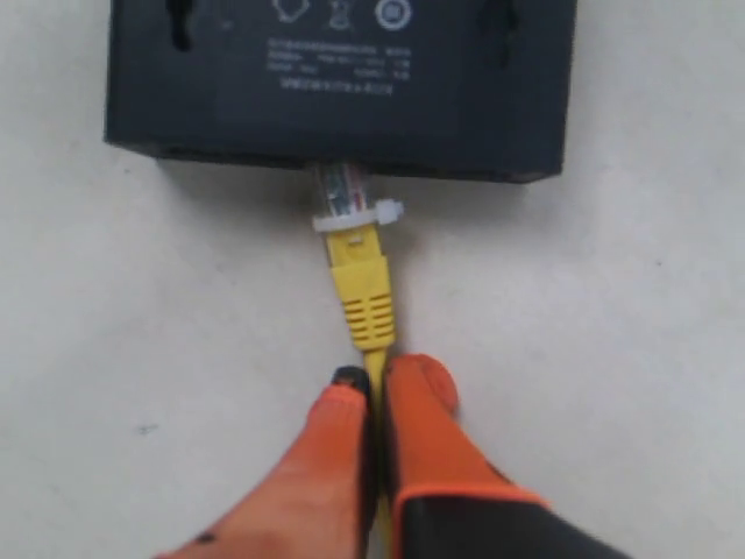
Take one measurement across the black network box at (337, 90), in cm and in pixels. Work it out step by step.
Physical span ≈ 7.8 cm
Edge pixels: (108, 90), (568, 90)
Span in the image = 568 − 108 = 460 px
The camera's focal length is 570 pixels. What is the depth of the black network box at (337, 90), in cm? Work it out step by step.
Distance = focal length × physical span / span in the image = 570 × 7.8 / 460 = 9.7 cm
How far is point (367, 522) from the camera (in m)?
0.09
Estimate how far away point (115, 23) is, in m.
0.10
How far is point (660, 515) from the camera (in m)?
0.13
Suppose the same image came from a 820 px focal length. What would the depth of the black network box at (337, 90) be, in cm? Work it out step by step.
Distance = focal length × physical span / span in the image = 820 × 7.8 / 460 = 13.9 cm
